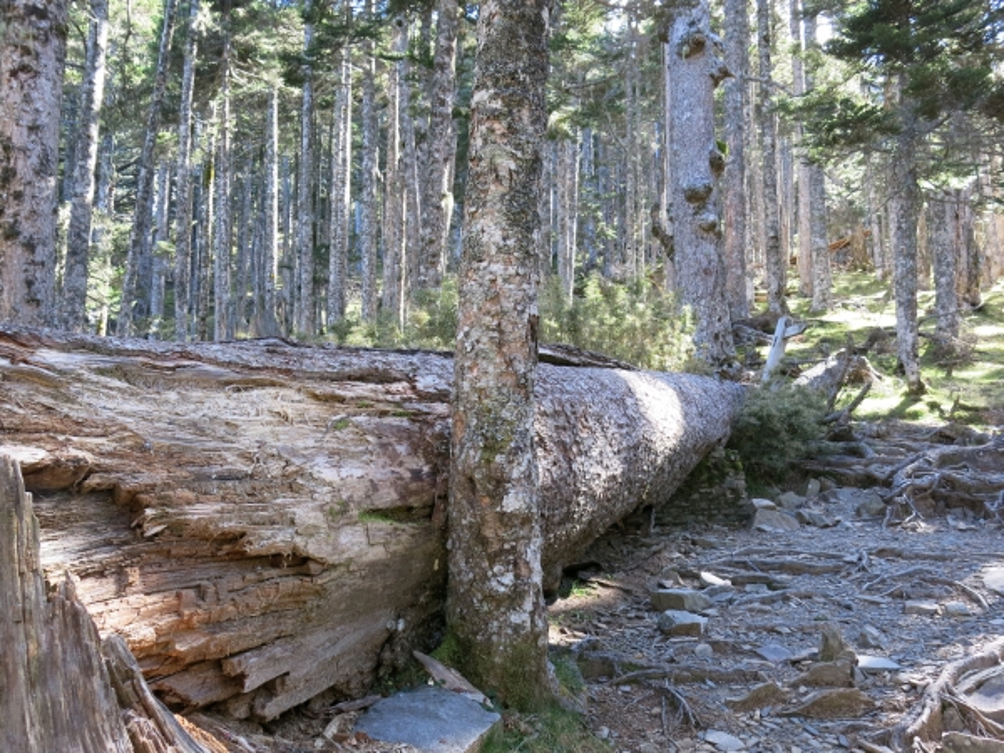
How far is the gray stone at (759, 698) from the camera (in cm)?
362.3
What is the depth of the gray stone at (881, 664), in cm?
388.9
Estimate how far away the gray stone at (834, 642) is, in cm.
386.7
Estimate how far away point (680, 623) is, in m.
4.492
